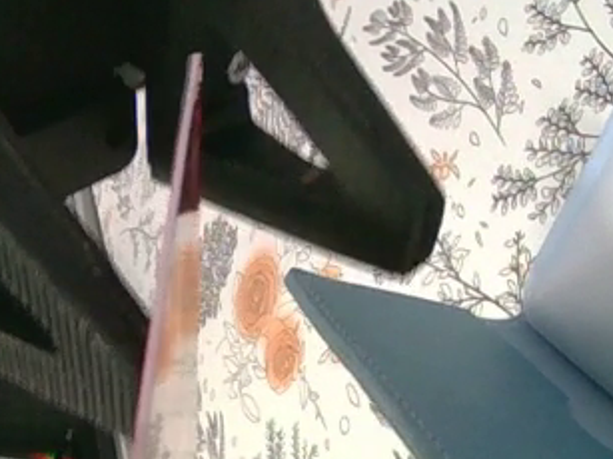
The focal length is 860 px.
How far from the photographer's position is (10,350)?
11.4 cm

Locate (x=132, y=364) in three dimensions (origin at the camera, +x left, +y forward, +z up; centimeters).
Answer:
(1.9, 9.3, -1.5)

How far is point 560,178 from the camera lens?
255mm

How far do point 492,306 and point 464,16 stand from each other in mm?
105

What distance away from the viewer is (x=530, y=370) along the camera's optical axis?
0.673 feet

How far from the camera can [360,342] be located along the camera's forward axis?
0.174 metres

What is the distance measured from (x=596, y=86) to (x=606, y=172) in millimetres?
42

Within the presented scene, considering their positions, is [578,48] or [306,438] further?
[306,438]

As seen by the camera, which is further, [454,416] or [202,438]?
[202,438]

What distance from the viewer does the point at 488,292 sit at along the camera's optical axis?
267 mm

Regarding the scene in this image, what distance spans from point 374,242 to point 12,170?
2.24 inches

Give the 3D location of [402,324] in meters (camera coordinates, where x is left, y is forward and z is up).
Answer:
(-0.020, 0.193, -0.021)

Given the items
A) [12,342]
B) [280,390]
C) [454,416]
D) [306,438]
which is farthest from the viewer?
[280,390]

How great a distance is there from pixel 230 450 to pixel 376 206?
272mm

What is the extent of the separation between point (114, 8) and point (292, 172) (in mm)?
47

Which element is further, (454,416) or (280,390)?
(280,390)

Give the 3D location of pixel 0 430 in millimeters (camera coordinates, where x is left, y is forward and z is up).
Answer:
(183, 491, -121)

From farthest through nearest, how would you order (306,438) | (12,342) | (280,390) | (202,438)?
1. (202,438)
2. (280,390)
3. (306,438)
4. (12,342)

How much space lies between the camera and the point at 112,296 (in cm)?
9.7

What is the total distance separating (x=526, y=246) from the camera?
0.259m

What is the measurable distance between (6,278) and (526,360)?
0.142 metres

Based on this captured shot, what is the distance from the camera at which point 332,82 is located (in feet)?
0.418

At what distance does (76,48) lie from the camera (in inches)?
6.14
